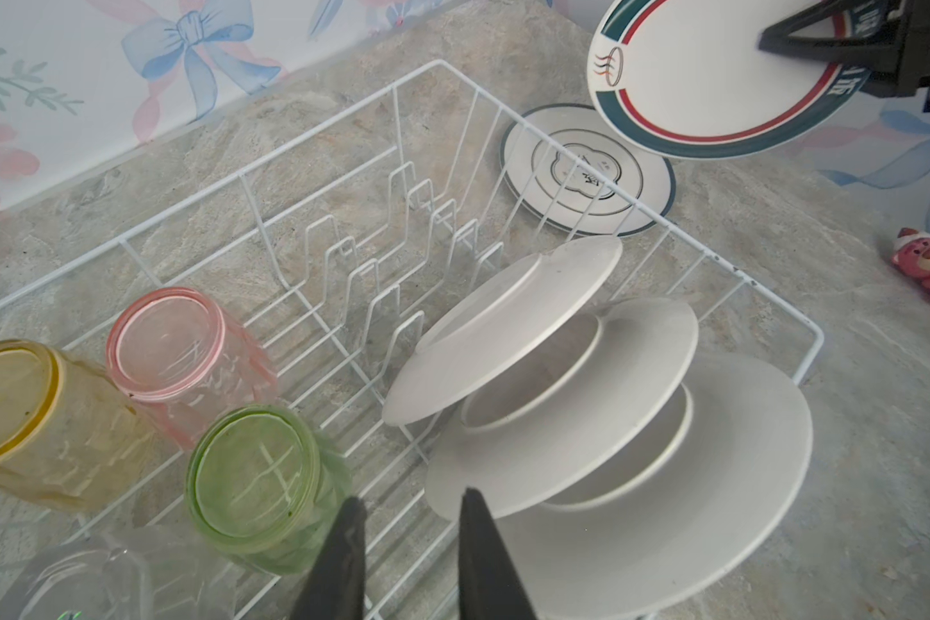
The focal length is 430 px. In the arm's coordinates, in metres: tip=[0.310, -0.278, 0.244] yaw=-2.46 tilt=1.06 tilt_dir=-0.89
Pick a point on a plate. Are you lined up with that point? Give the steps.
Plate: at (692, 93)
Spot straight below the gripper: (396, 562)
Offset right in the image ≈ 0.241 m
Offset up in the image ≈ 0.295 m
Image right, in the arm's axes = (cos(yaw), sin(yaw)) = (cos(-2.46), sin(-2.46)) = (-0.777, -0.630)
Image up, in the arm's axes = (-sin(yaw), cos(yaw)) = (0.630, -0.777)
Move = offset right × image right + offset up × image up = 0.241 × (-0.777, -0.630) + 0.295 × (0.630, -0.777) = (-0.001, -0.381) m
Goal = tip + move = (0.310, -0.278) + (-0.001, -0.381) = (0.309, -0.659) m
Length of the move = √((-0.001)² + (-0.381)²) = 0.381 m
Lined up (within 0.02 m)? 0.381 ≥ 0.02, so no
